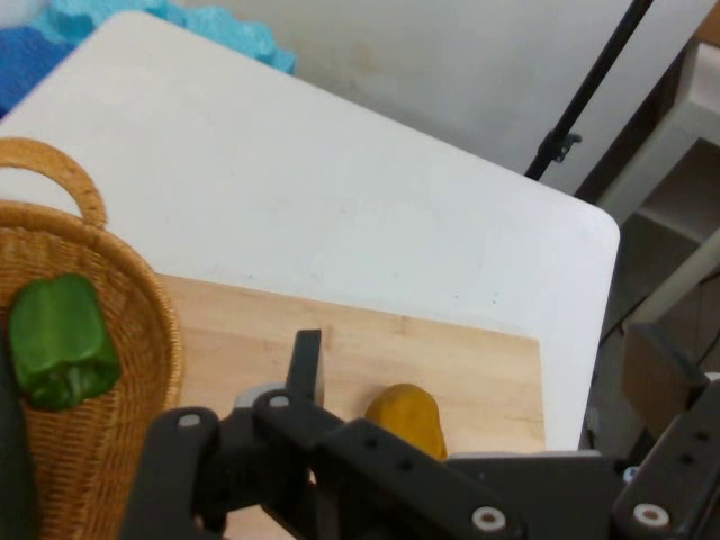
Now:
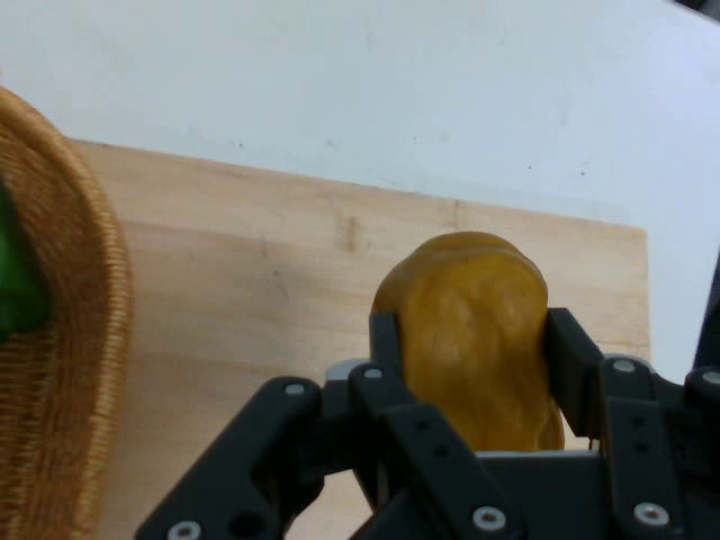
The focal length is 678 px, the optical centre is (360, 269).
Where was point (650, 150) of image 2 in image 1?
[542, 286]
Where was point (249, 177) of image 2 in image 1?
[256, 296]
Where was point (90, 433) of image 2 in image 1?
hidden
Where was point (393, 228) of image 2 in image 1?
[358, 334]
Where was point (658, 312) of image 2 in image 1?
[551, 401]
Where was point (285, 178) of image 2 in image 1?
[281, 297]
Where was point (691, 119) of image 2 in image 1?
[571, 266]
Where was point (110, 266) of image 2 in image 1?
[172, 343]
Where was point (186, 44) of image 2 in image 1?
[213, 207]
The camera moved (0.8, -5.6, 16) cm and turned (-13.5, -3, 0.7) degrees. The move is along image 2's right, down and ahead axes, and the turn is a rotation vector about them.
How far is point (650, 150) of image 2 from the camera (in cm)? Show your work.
Same point in image 1: (542, 286)
Lens distortion: small
With the camera's turn undone = (542, 286) rotated by (13.5, 3, -0.7) degrees = (585, 120)
Parallax in x = 585 - 650 = -65 px
Pixels from centre = 585 - 360 = 225 px
Depth = (focal length * move right - pixels from centre * move ahead) / parallax = (678 * 0.8 - 225 * 16) / (-65) = (542.4 - 3600) / (-65) = -3057.6 / (-65) = 47.0 cm
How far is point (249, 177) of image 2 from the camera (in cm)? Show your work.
Same point in image 1: (256, 296)
Lens distortion: small
With the camera's turn undone = (256, 296) rotated by (13.5, 3, -0.7) degrees = (290, 136)
Parallax in x = 290 - 249 = 41 px
Pixels from centre = 290 - 360 = -70 px
Depth = (focal length * move right - pixels from centre * move ahead) / parallax = (678 * 0.8 - (-70) * 16) / 41 = (542.4 - (-1120)) / 41 = 1662.4 / 41 = 40.5 cm
